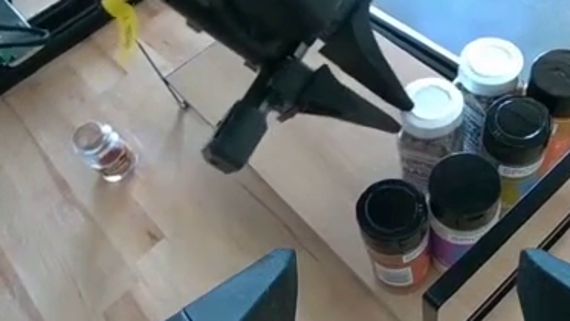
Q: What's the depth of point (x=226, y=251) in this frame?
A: 0.485 m
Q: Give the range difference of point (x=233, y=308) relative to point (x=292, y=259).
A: -0.026 m
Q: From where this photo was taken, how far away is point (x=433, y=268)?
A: 0.369 m
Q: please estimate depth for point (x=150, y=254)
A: 0.506 m
